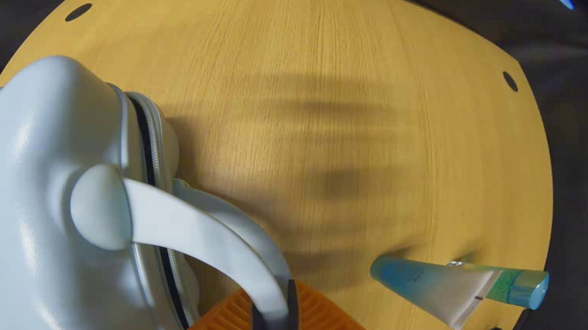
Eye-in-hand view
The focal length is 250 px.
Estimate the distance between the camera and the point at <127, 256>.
7.7 centimetres.
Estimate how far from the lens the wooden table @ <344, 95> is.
25.3 centimetres.
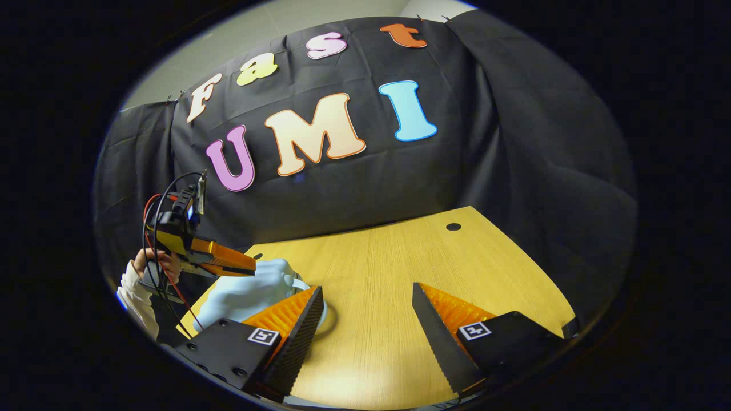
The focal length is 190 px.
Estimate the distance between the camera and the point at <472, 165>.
70.2 centimetres.
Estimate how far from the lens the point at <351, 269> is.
58.5 centimetres.
